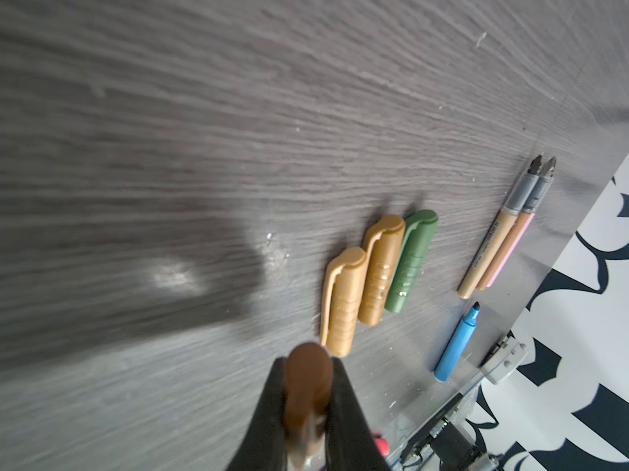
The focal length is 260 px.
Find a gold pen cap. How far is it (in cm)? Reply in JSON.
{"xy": [383, 239], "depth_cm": 11.5}
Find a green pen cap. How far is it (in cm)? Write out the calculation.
Pixel: (422, 221)
Endpoints: (400, 312), (424, 209)
Apparent size = sqrt((424 - 400)**2 + (312 - 209)**2) = 106 px
Real size ~ 5.7 cm
Distance from the camera = focal length * real size / apparent size = 260 * 5.7 / 106 = 14.0 cm
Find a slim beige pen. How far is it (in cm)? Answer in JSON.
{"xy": [501, 226], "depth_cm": 21.1}
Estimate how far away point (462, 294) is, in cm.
23.9
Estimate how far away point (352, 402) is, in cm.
7.2
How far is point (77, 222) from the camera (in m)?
0.06
